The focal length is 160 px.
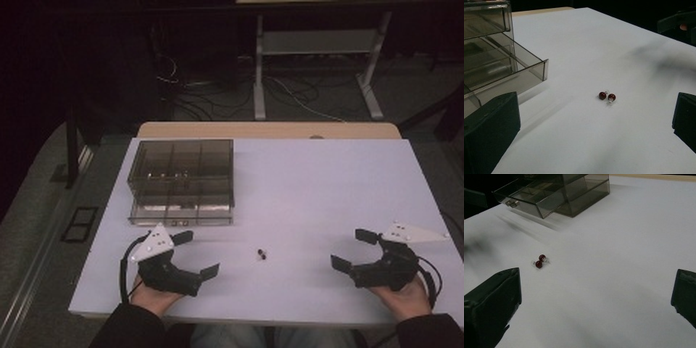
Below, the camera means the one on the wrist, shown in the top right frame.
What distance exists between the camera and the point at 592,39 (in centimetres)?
40.5

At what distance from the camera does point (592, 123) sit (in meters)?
0.197

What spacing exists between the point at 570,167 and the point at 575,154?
0.53 inches

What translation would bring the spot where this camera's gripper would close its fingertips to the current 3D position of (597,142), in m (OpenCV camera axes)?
(0.008, 0.056, 0.065)

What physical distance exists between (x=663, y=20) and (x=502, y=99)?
0.340 m

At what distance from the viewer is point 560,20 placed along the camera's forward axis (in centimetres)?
48.0

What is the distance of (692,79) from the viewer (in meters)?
0.327

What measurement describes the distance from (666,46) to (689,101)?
0.446 m

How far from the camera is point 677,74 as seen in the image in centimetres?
33.3

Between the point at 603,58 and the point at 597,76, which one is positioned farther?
the point at 603,58

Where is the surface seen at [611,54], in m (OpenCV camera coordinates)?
(0.071, -0.073, 0.354)

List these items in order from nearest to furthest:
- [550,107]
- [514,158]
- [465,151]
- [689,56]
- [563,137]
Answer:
[465,151], [514,158], [563,137], [550,107], [689,56]

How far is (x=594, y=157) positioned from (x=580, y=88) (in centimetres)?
11.1

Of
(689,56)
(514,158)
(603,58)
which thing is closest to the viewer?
(514,158)

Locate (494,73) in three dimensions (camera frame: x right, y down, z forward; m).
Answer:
(-0.113, -0.018, 0.209)

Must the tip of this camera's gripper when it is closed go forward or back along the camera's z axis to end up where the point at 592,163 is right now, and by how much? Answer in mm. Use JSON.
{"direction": "forward", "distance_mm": 45}

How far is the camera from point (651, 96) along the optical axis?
258 millimetres

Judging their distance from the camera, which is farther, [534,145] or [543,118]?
[543,118]

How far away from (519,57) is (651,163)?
0.197m

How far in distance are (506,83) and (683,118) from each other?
139 millimetres

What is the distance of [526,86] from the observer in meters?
0.174

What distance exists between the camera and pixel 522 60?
0.196 m

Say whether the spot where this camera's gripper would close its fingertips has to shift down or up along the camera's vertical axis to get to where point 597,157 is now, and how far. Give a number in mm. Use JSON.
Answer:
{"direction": "down", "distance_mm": 67}

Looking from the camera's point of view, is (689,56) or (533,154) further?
(689,56)

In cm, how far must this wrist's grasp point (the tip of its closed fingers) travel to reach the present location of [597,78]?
16.4

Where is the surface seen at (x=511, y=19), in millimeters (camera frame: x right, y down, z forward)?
(-83, -83, 190)

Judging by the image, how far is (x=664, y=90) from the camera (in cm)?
27.7
